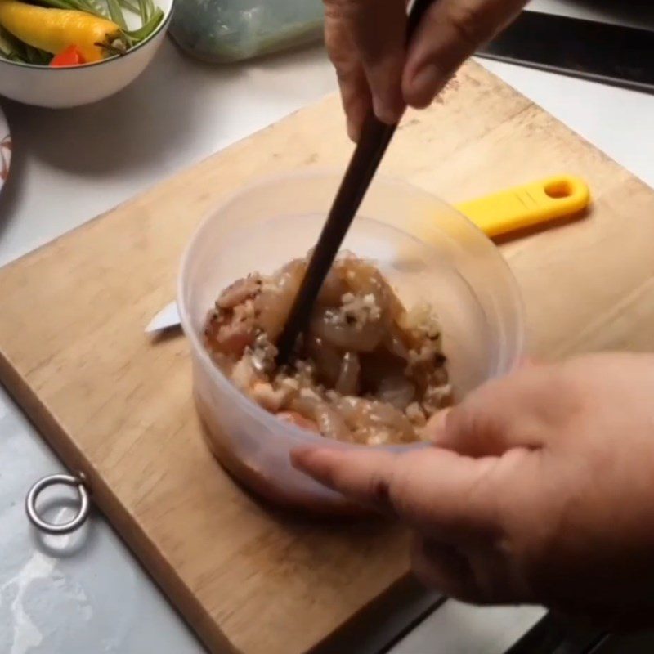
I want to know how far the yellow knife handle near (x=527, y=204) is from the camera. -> 72.1 cm
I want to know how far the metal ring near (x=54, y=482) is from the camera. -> 62.2 cm
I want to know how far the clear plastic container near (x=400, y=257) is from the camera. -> 69.2 cm
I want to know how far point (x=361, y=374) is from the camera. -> 63.2 cm
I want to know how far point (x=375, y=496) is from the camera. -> 51.4 cm
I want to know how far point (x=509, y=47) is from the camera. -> 83.6 cm
